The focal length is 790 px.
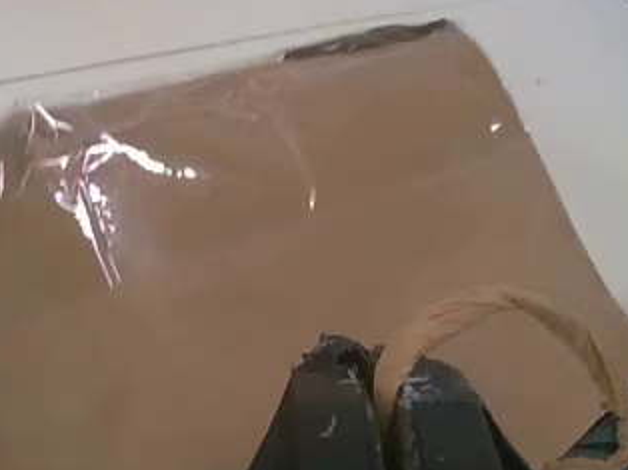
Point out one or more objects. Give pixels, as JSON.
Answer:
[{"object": "string strand", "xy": [495, 301]}]

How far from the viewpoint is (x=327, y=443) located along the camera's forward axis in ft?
0.231

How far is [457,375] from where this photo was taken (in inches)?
3.22

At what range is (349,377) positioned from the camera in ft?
0.267

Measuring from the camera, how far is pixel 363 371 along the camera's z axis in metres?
0.084

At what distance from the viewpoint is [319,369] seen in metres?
0.083

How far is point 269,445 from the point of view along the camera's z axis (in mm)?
74
